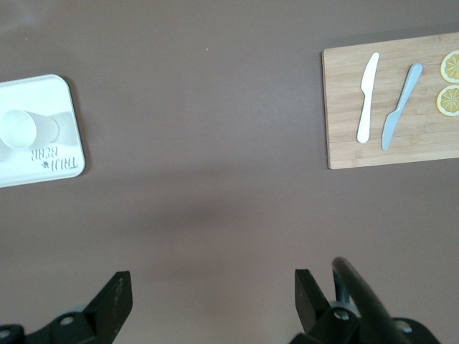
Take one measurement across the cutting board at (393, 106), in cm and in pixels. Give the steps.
Actual size ≈ 23.7 cm
Edges: (388, 42), (399, 162)
Apparent size = √((399 − 388)² + (162 − 42)²) = 121 px
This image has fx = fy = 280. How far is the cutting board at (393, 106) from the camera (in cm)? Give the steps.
Distance from the camera = focal length × actual size / apparent size = 280 × 23.7 / 121 = 54.8 cm
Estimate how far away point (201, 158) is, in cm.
59.5
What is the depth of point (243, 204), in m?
0.604
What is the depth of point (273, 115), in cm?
57.4
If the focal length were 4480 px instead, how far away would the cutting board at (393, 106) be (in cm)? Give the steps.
Distance from the camera = focal length × actual size / apparent size = 4480 × 23.7 / 121 = 877.5 cm
